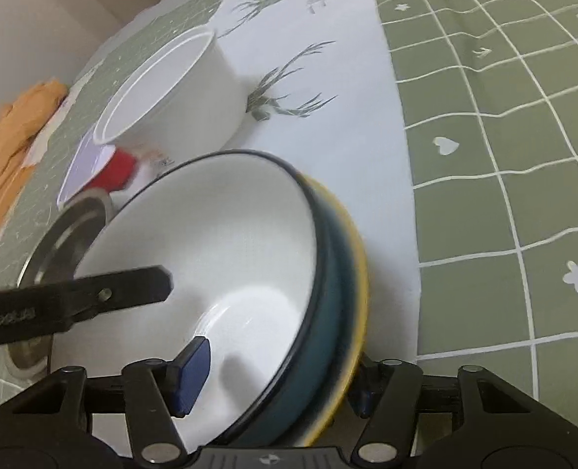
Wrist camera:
**What's the distance from my viewpoint to the point at (238, 7) in cm? No need to be exact.**
55

**Which one is closer to the lens, the point at (260, 267) or the point at (55, 381), in this image?**
point at (55, 381)

**What's the camera's distance to the blue bowl seen at (225, 246) in cm? No need to be exact.**
15

**Depth estimate for the point at (3, 411), please. In cm, please. No need to be exact.**
5

**Depth reading at the point at (534, 29) in cm? No need to be exact.**
20

**Determine whether the point at (455, 12) is positioned farther from the camera than the point at (82, 132). Return a boolean.**
False

